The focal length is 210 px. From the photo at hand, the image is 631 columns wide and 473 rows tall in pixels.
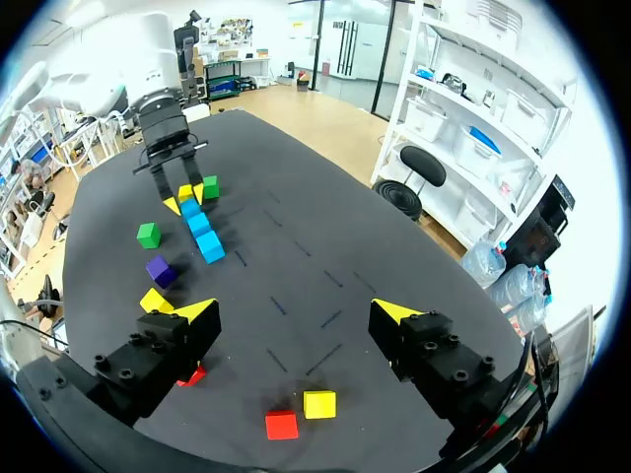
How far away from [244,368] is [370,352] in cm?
15.5

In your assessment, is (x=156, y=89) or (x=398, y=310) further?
(x=156, y=89)

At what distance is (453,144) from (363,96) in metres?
2.604

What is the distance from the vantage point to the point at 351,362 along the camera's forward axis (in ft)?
0.695

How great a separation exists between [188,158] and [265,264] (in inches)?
8.30

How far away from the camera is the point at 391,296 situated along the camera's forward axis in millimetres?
273

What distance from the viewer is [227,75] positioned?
2.994 m

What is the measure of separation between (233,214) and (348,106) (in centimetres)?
352.9

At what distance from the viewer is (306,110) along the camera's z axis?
8.793 ft

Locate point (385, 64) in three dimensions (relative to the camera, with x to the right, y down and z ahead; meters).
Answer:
(1.247, -2.469, 2.186)

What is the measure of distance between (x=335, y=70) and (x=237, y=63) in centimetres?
192.7

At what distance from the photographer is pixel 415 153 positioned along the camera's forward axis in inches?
38.45

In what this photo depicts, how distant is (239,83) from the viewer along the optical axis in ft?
10.347

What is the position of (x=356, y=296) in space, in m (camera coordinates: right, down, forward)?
(0.074, 0.092, 0.271)

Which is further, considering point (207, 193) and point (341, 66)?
point (341, 66)

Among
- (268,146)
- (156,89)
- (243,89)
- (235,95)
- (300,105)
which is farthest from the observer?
(243,89)

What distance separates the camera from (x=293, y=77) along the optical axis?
374.6 cm

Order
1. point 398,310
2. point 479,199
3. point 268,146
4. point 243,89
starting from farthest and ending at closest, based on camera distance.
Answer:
point 243,89 > point 479,199 > point 268,146 > point 398,310

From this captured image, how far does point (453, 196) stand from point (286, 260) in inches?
69.75

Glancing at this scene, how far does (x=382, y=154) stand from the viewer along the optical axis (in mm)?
1463

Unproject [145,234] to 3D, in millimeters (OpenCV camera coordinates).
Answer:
(-249, 7, 263)

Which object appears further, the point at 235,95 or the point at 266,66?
the point at 266,66

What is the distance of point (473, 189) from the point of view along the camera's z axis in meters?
1.152
